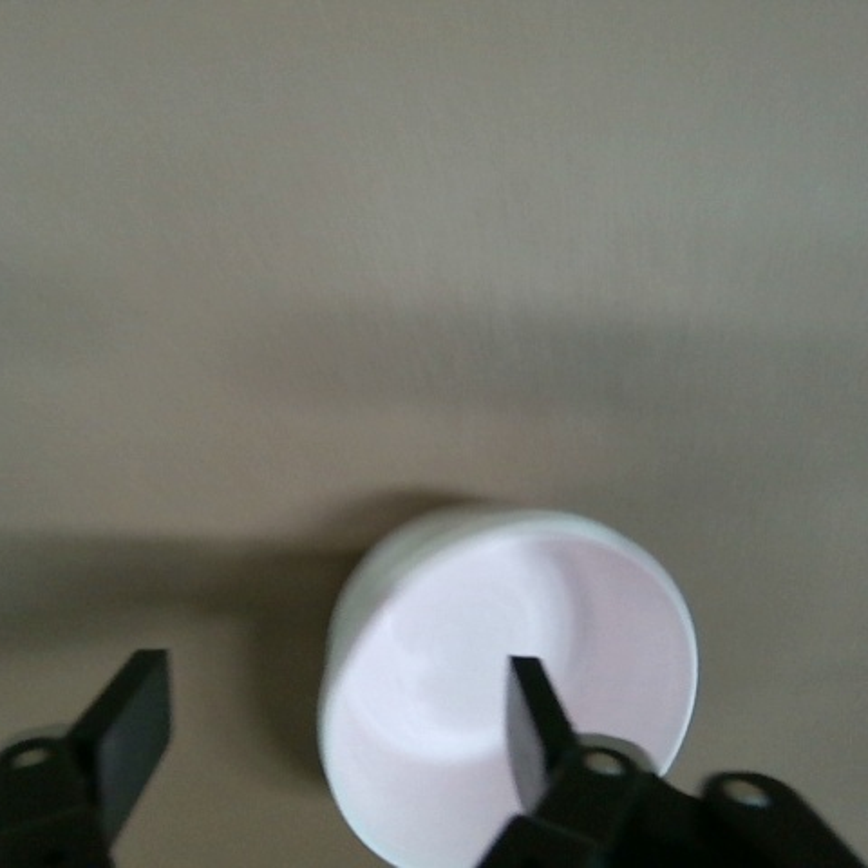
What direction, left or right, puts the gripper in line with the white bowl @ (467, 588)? I'd say right.
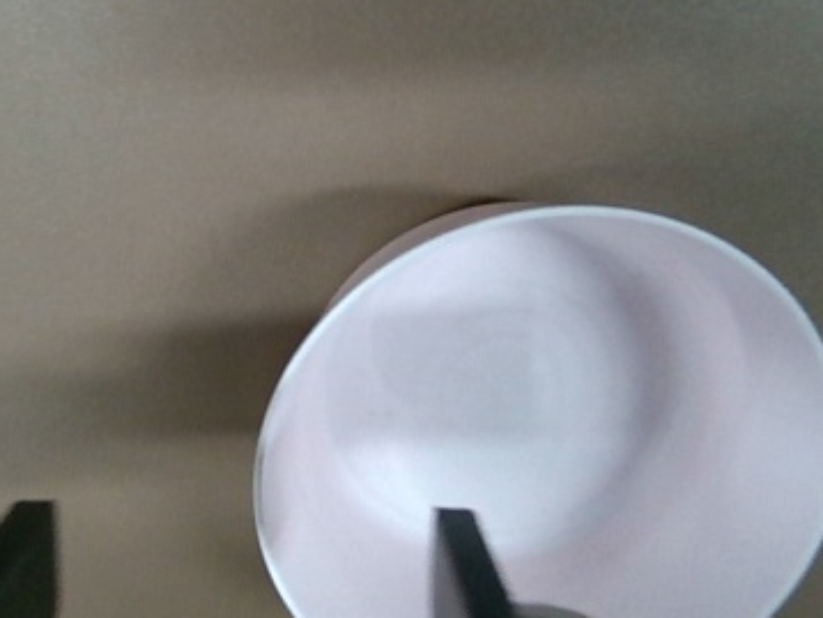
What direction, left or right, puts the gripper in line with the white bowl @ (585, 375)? I'd say right.
